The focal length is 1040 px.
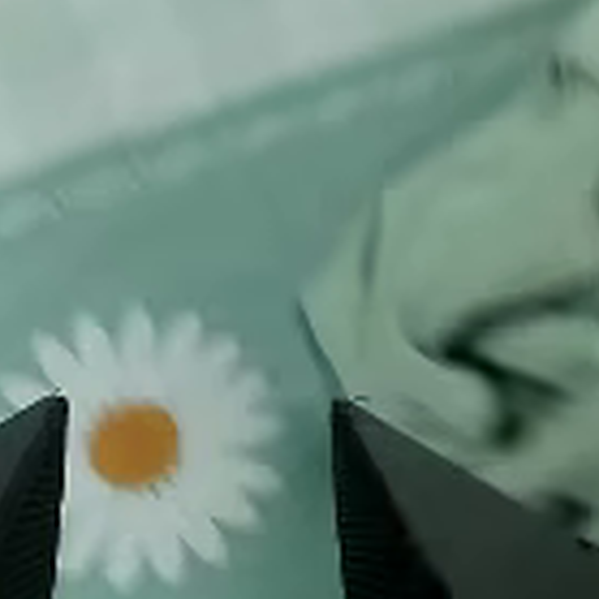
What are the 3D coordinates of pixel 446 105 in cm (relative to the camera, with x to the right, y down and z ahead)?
(6.3, -8.4, 45.2)

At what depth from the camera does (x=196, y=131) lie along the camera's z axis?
0.44 meters

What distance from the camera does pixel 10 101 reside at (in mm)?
431

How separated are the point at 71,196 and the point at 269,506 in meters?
0.15

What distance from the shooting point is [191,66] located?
44.0 centimetres

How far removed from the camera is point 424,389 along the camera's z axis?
436 millimetres

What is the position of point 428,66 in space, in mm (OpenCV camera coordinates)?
(56, -101, 452)

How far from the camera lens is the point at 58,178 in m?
0.43

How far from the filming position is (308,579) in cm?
43.9

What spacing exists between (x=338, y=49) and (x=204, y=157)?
2.94 inches

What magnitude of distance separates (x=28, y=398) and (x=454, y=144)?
211mm

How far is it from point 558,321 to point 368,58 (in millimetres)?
137

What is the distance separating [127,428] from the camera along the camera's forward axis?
429 millimetres

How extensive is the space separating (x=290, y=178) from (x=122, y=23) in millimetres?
99

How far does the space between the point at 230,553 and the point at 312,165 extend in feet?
0.55

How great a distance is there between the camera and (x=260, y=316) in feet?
1.43

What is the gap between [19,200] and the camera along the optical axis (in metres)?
0.43

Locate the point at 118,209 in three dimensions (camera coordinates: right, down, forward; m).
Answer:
(-0.076, -0.038, 0.432)
